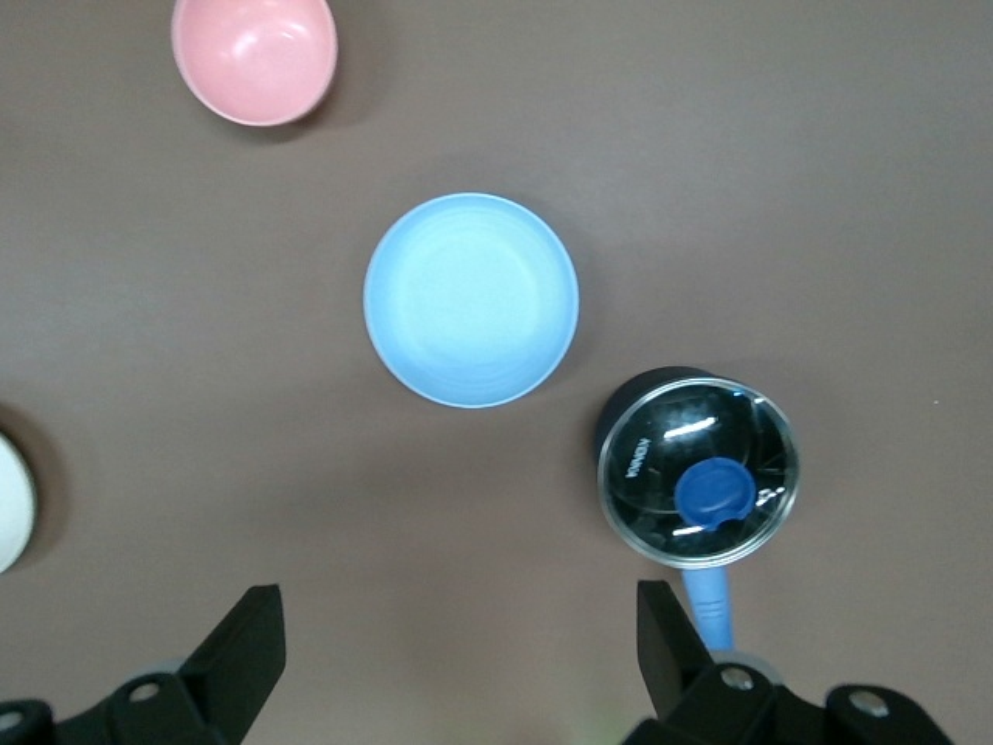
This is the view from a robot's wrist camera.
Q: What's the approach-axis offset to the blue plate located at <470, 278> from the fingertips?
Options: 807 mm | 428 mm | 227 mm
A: 428 mm
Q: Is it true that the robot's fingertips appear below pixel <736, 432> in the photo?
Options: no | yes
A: yes
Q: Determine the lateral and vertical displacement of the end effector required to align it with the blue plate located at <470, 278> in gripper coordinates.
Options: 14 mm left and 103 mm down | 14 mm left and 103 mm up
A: 14 mm left and 103 mm up
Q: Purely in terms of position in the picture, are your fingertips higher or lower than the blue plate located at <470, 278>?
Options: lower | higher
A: lower
